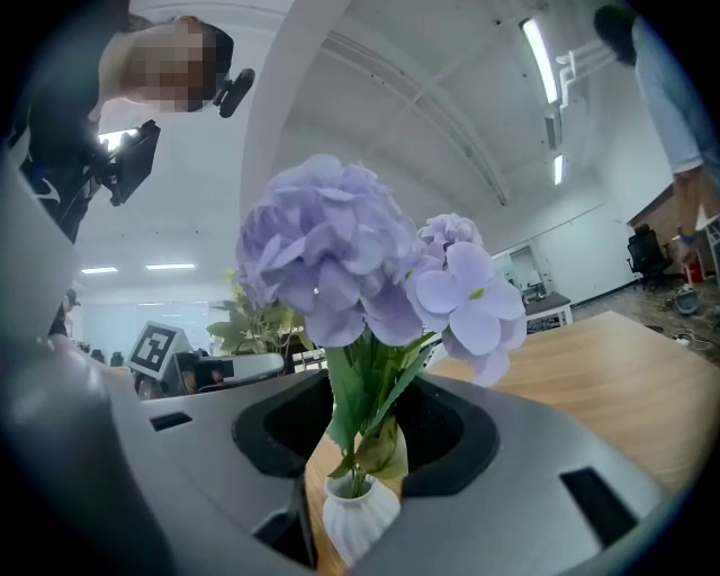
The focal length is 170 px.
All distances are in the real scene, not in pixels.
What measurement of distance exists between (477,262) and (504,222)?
5343 mm

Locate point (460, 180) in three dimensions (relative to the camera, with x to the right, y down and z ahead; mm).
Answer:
(1914, -2030, 2703)

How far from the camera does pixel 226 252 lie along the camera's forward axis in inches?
108.12

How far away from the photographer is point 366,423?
0.293 ft

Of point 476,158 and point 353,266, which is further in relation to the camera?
point 476,158

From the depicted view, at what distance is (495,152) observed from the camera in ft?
6.619

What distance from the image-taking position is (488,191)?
3017mm

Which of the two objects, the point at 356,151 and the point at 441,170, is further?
the point at 441,170

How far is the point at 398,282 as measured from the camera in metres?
0.069

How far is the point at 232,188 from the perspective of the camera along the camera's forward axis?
1725 millimetres

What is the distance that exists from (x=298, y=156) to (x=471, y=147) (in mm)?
2648

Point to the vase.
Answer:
(357, 520)

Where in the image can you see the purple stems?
[357, 426]

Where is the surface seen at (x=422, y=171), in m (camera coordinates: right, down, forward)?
(1.029, -1.930, 2.470)

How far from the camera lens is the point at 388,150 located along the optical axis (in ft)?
6.665

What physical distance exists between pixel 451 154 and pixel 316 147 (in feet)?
6.825

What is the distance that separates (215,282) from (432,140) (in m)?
5.229

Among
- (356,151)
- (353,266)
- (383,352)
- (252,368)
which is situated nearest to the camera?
(353,266)

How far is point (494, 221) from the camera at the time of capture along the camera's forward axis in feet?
12.245
